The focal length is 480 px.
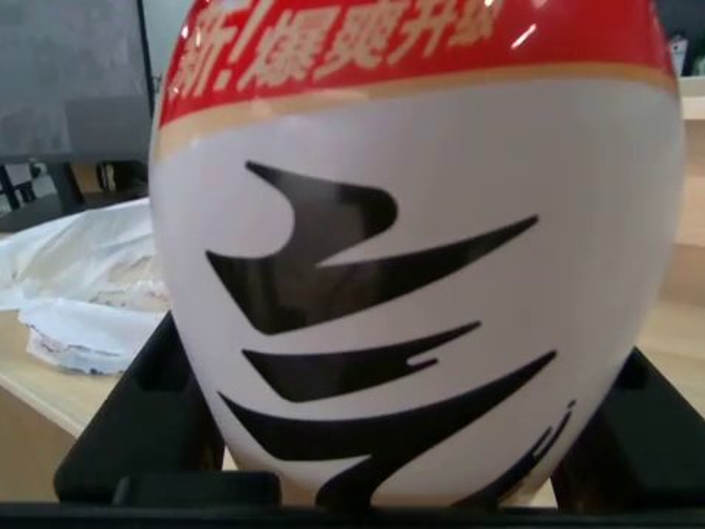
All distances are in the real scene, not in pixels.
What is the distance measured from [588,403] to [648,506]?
14 mm

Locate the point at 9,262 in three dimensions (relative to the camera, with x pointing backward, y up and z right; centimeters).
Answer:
(-53.5, 0.2, -39.0)

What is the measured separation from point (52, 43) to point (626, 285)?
951 millimetres

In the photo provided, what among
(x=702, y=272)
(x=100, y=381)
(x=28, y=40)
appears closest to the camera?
(x=100, y=381)

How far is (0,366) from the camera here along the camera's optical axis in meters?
0.455

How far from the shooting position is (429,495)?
69mm

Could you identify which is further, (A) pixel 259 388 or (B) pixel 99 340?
(B) pixel 99 340

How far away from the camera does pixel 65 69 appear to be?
77.4 centimetres

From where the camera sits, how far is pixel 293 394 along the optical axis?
0.064 metres

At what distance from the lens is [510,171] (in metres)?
0.052

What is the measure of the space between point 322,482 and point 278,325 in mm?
26

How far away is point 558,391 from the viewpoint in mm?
65

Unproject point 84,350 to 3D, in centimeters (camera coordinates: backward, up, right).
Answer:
(-43.2, -7.9, -24.5)

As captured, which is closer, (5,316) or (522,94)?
(522,94)

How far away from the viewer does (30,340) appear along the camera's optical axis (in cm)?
46.7

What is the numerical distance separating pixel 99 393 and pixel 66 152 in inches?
22.48

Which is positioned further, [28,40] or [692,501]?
[28,40]

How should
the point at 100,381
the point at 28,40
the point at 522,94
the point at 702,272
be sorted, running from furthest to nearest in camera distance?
1. the point at 28,40
2. the point at 702,272
3. the point at 100,381
4. the point at 522,94

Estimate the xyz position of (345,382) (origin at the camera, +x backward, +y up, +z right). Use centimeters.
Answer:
(-6.1, -1.5, -0.1)

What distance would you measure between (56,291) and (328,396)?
1.959 ft

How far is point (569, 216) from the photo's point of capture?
54mm

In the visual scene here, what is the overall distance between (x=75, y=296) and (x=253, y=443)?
1.896 ft

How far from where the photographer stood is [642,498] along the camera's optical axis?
6.4 cm
